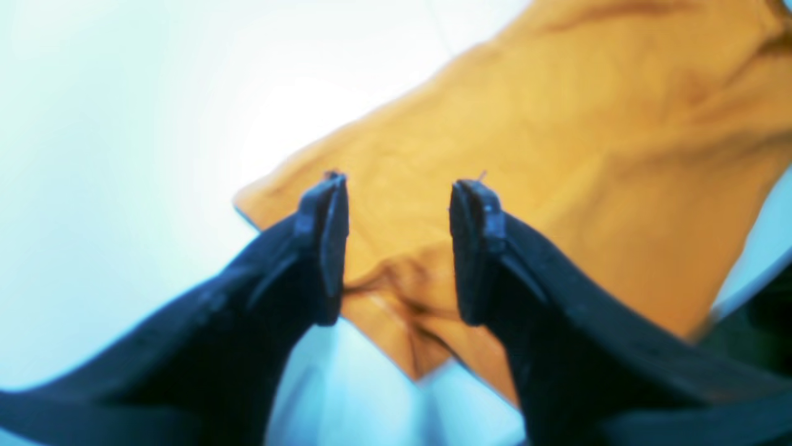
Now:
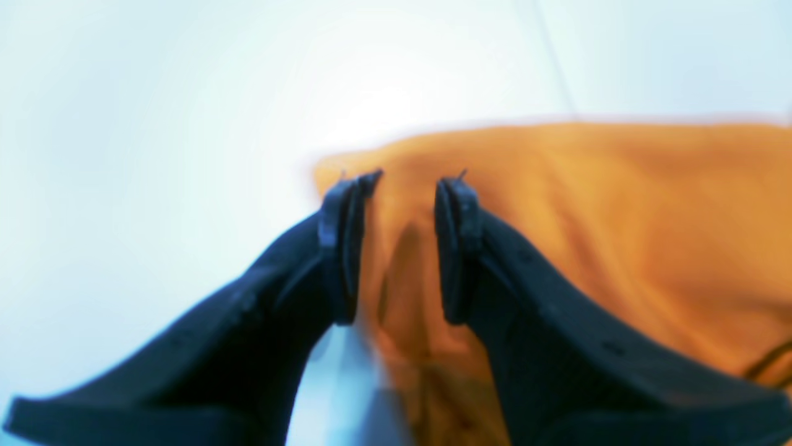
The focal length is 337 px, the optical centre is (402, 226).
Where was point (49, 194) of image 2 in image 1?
out of view
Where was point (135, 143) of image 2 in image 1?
out of view
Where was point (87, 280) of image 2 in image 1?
[46, 20]
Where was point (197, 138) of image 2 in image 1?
out of view
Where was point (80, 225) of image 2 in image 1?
out of view
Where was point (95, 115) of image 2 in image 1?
out of view
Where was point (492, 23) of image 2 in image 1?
out of view
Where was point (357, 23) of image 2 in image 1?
out of view
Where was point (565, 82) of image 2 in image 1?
out of view
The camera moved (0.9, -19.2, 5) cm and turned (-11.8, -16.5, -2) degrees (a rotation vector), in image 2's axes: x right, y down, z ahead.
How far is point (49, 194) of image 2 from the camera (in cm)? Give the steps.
Match in image 1: out of view, so can't triangulate
Estimated depth ≈ 15.8 cm
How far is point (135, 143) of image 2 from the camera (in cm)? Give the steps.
Match in image 1: out of view, so can't triangulate
Estimated depth ≈ 15.1 cm
